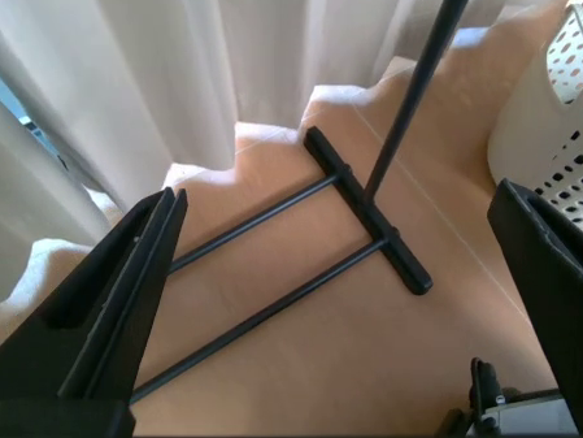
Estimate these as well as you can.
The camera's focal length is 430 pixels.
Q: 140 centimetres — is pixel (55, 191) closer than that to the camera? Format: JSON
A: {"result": true}
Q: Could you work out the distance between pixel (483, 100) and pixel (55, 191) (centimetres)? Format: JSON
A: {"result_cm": 92.1}
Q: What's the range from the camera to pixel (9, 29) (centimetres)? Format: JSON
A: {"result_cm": 39.6}
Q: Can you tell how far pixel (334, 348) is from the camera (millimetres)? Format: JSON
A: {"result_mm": 760}
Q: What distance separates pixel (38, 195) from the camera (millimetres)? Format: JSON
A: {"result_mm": 606}
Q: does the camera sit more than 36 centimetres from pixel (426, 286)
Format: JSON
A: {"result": true}
